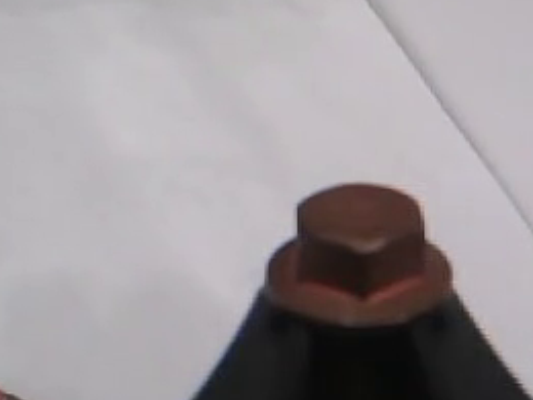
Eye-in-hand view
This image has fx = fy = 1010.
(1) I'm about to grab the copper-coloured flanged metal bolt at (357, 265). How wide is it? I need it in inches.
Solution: 0.7 inches
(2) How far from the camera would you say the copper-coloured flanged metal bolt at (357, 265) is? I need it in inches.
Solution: 4.0 inches
